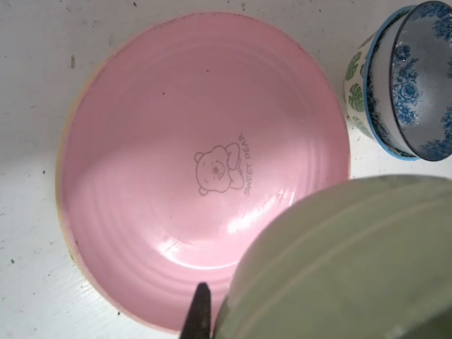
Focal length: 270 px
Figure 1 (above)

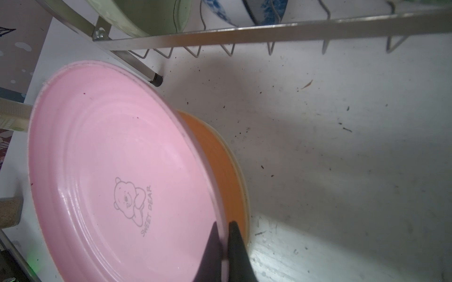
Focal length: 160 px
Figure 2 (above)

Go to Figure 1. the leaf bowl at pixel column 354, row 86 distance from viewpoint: 22.5 cm.
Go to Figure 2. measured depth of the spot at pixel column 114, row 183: 14.2 cm.
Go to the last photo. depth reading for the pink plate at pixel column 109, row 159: 13.8 cm.
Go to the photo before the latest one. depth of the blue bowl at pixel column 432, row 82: 25.7 cm.
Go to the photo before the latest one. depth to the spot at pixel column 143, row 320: 17.7 cm.
